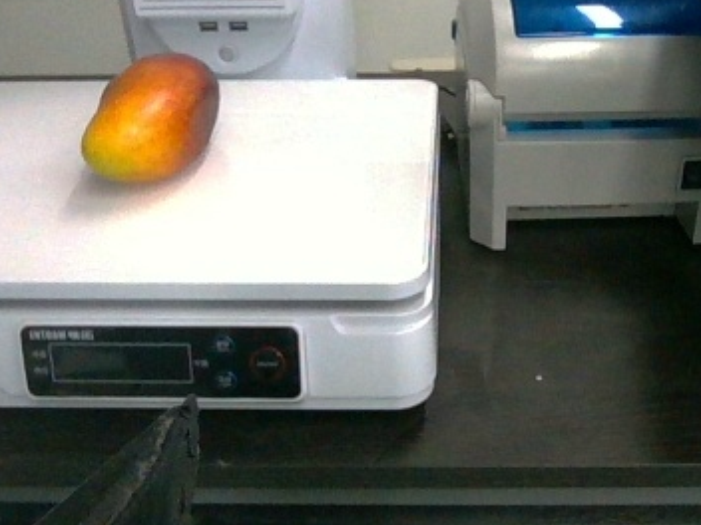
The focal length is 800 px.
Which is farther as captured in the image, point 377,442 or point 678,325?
point 678,325

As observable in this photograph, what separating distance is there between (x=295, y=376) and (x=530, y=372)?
0.448 feet

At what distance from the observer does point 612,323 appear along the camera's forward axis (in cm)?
47.3

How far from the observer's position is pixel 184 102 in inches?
18.08

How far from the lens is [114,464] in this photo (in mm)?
92

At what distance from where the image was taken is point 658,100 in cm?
48.5

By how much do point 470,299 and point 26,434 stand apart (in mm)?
258

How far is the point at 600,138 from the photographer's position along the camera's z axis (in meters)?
0.50

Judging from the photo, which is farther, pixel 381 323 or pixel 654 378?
pixel 654 378

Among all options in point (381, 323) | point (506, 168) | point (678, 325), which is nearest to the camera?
point (381, 323)

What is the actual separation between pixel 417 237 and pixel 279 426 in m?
0.12

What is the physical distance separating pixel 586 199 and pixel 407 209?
16.2 cm

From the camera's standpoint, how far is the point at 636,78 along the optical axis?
1.577ft

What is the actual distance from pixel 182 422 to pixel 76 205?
374 mm

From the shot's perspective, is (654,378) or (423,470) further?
(654,378)

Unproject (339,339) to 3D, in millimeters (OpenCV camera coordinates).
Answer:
(-4, 36, 378)

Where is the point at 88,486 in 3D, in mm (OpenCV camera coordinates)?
(-27, 23, 88)

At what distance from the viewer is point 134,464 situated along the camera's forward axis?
0.09 metres

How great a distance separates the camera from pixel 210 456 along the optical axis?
398 mm

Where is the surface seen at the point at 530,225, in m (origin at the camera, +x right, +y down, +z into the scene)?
(0.133, -0.027, 0.581)

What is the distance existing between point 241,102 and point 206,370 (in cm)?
25.5

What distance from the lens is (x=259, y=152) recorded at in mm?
504

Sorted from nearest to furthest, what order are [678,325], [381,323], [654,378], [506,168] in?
[381,323] → [654,378] → [678,325] → [506,168]
